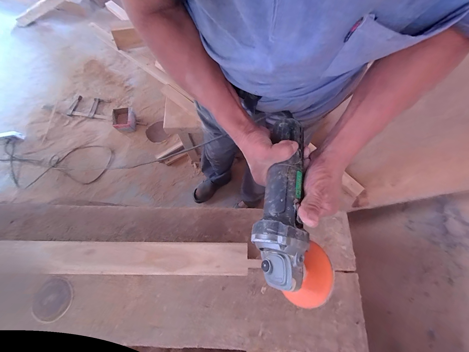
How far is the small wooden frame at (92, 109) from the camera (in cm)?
149.0
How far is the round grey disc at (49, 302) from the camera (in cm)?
47.9
